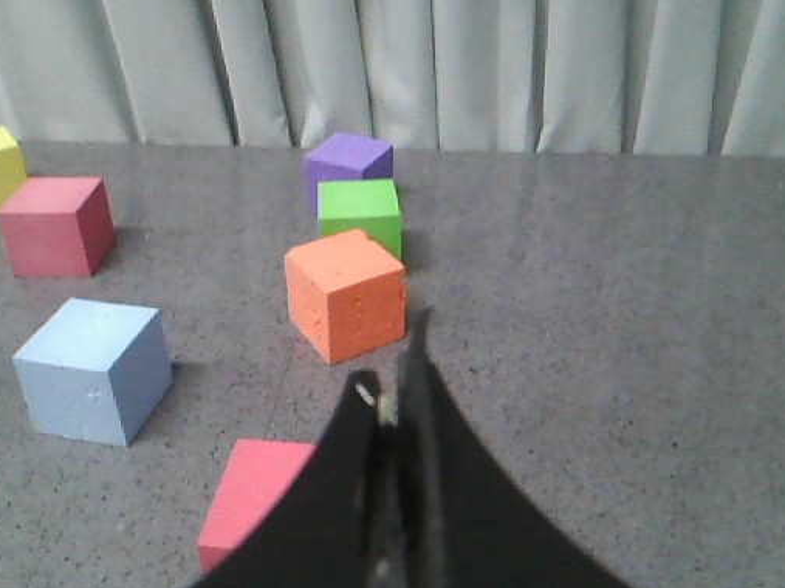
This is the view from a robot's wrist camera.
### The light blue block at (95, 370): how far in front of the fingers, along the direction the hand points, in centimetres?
About 26.7 cm.

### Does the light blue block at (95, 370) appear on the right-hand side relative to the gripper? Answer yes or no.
No.

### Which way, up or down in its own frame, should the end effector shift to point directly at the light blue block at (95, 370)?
Down.

